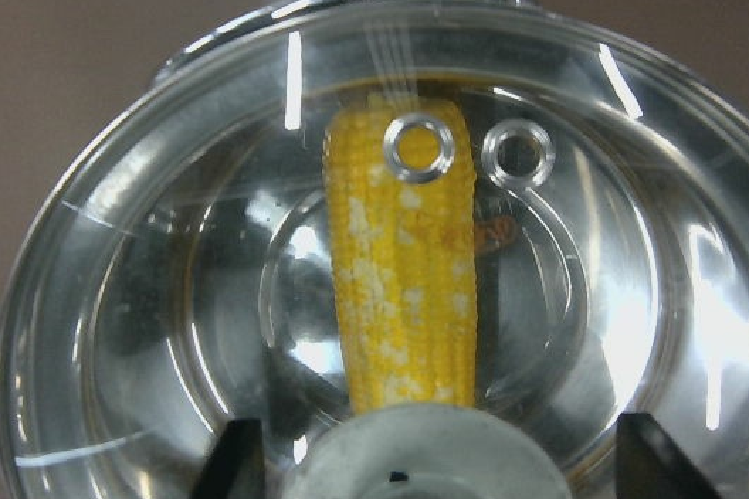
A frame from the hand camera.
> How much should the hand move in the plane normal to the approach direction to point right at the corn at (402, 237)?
Left: 0.7 centimeters and up: 4.0 centimeters.
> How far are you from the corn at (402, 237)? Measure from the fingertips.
6.5 centimeters.
